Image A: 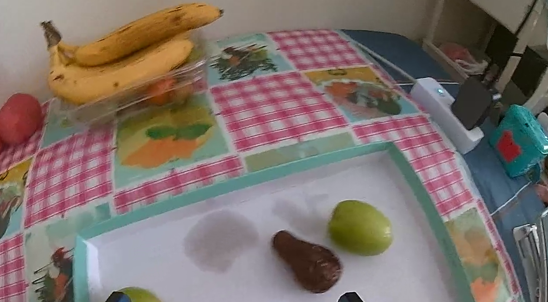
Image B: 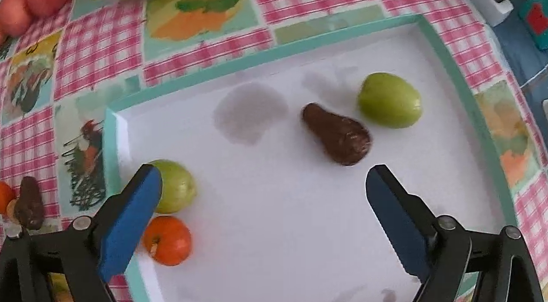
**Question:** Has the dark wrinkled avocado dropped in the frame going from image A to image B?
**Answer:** no

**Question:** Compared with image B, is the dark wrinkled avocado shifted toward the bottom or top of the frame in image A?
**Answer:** bottom

